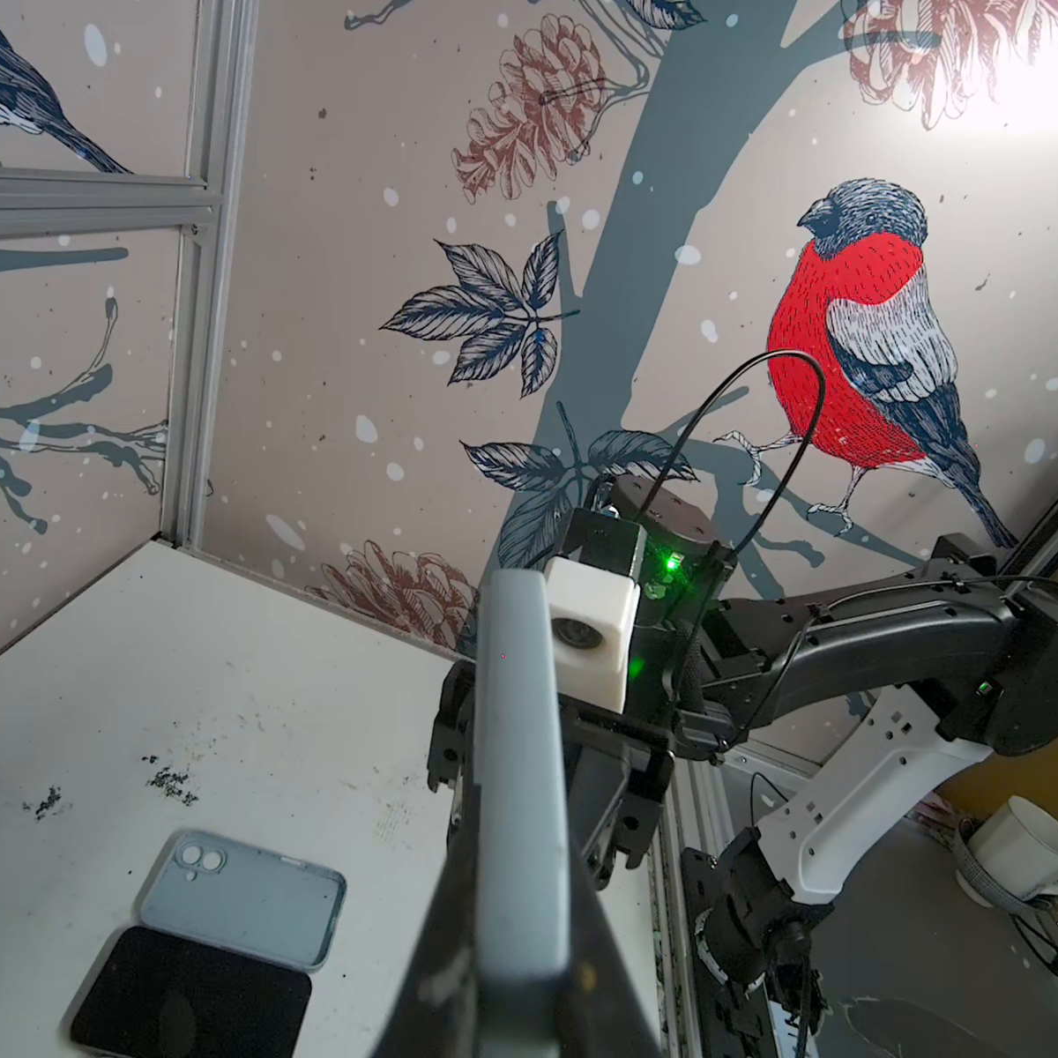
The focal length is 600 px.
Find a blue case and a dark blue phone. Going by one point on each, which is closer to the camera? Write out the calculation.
Blue case: at (240, 897), depth ≈ 49.4 cm
Dark blue phone: at (181, 997), depth ≈ 42.7 cm
Comparison: 42.7 < 49.4
Closer: dark blue phone
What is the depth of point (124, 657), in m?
0.640
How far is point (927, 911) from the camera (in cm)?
73.7
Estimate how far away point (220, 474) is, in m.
0.816
